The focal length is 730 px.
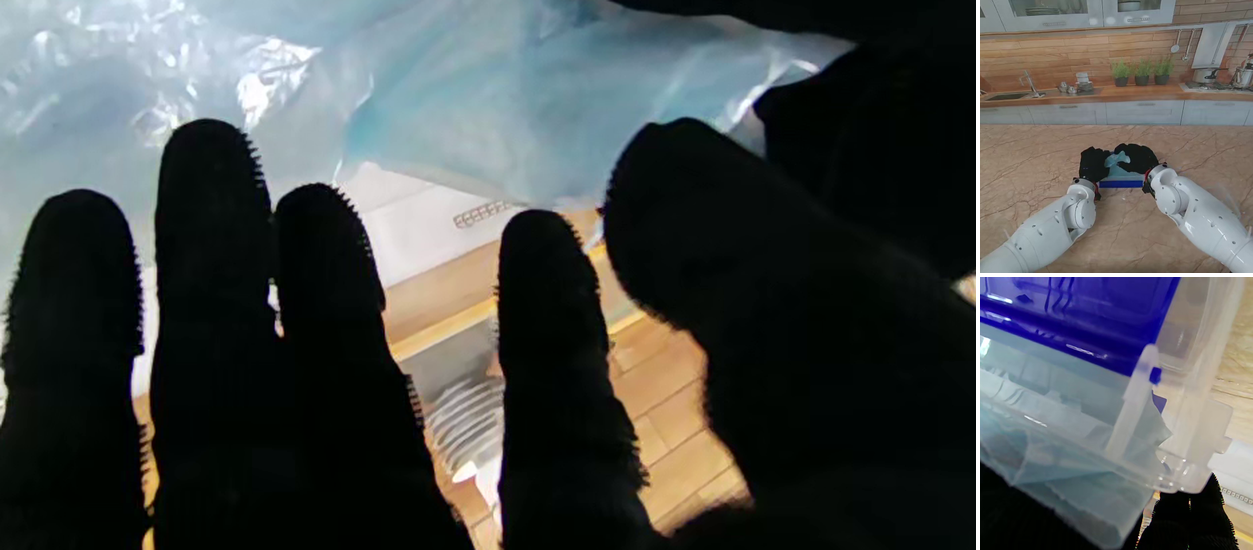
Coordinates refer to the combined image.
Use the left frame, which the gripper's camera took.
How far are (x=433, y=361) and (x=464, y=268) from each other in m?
0.068

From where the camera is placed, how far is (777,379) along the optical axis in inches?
2.76

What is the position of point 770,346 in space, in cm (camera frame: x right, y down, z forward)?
(2.5, 0.6, 7.1)

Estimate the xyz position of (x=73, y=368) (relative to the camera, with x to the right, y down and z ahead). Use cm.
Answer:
(-5.2, 1.2, 8.8)

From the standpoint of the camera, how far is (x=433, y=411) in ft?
1.466

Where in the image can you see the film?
[127,42]

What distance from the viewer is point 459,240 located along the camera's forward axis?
49.2cm

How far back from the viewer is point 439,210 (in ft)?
1.598

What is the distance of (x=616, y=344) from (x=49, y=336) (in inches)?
18.31

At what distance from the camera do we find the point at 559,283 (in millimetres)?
124

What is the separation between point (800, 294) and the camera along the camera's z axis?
0.071 metres

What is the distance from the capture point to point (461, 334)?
473 millimetres

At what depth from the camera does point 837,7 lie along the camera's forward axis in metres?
0.117
